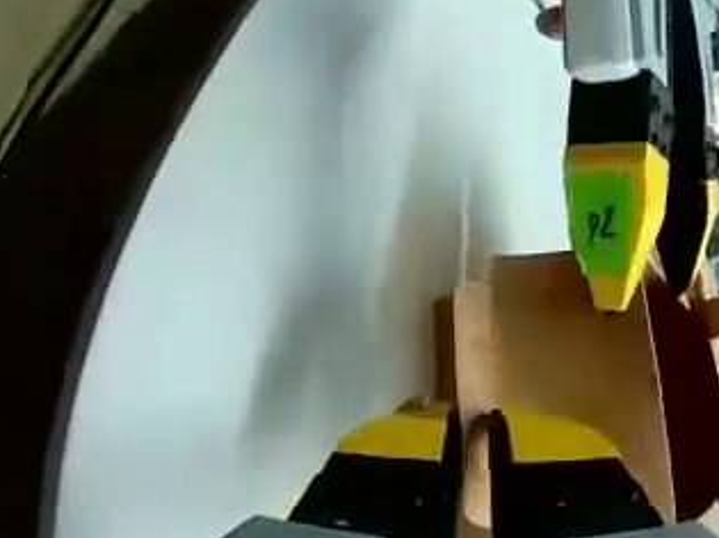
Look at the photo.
How much distance separates the camera from the spot at (144,491), in meters?
Answer:
0.098 meters from the camera.
Measure how far the spot at (144,491) and the spot at (359,133) are from each other. Measure in meters.
Answer:
Around 0.144 meters.
Need depth of the spot at (238,256) from the camera. Measure in meters.
Answer:
It's about 0.131 meters away.
What is the depth value of the spot at (297,87), in meters?
Answer:
Roughly 0.161 meters.
i need the depth for the spot at (690,242)
Measure in meters.
Answer:
Estimated at 0.152 meters.
